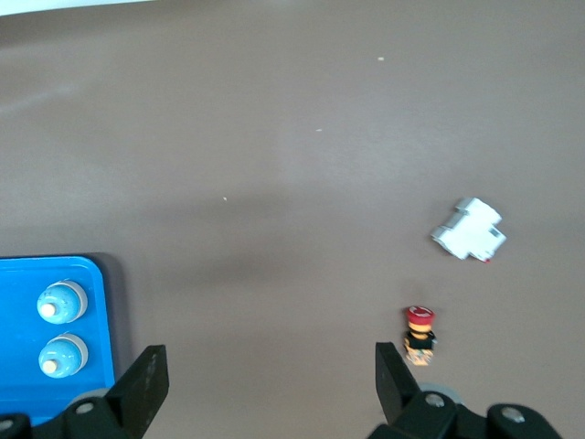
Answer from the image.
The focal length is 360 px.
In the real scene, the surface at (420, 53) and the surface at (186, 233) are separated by 42.0 centimetres, point to point.
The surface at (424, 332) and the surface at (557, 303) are 20.3 centimetres apart.
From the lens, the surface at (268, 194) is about 51.5 centimetres away.
